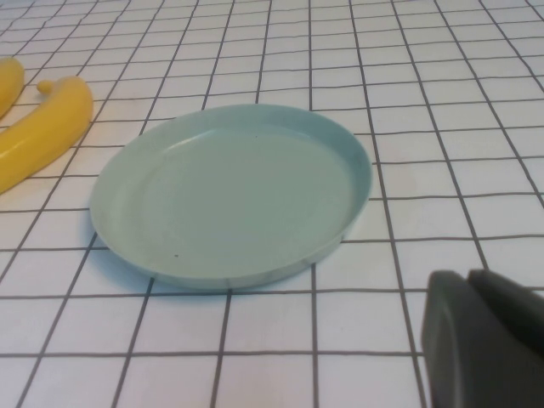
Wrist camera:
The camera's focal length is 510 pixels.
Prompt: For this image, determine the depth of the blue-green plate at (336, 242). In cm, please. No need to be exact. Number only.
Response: 31

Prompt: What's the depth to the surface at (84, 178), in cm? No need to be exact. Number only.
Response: 40

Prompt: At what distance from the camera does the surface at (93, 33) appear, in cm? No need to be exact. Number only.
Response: 62

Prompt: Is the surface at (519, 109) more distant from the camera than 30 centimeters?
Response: Yes

